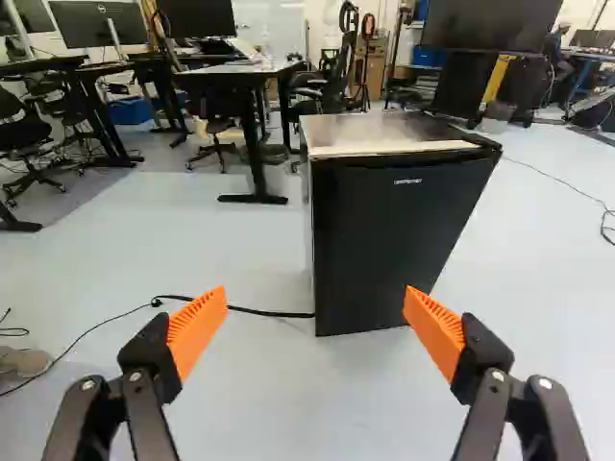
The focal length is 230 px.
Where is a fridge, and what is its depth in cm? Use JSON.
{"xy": [404, 230], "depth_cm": 66.1}
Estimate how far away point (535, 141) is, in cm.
308.6
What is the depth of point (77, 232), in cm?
148.3
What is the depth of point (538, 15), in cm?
217.5
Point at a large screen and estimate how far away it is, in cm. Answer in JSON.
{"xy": [490, 20], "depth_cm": 236.4}
